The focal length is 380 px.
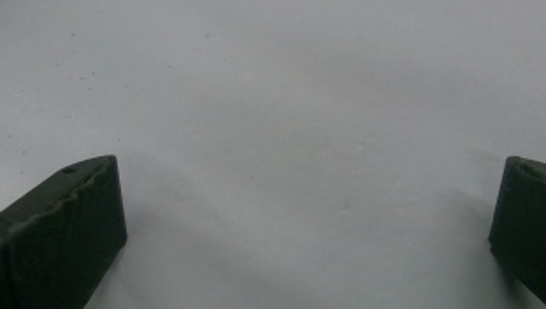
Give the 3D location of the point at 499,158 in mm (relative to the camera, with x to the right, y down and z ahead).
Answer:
(68, 1, 115)

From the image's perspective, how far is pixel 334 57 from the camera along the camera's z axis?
0.422 feet

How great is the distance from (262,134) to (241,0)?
55 millimetres

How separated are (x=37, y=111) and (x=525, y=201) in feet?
0.44

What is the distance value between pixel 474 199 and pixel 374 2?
7.7cm

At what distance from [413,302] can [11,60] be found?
5.74 inches

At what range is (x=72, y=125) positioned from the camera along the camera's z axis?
117mm

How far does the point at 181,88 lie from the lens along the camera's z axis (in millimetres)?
122

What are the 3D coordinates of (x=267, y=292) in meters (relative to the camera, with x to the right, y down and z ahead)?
(-0.001, 0.036, 0.102)

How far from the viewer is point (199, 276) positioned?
0.10 metres

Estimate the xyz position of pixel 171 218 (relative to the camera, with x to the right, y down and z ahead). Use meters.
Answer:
(-0.029, 0.018, 0.108)

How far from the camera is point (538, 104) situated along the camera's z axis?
12.2 cm

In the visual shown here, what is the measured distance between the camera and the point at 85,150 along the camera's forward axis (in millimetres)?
116

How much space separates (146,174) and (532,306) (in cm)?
10.4

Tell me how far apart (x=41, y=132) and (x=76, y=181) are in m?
0.06

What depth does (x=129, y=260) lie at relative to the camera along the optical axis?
104 millimetres

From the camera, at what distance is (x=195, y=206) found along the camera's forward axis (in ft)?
0.36

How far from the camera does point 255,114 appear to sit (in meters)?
0.12
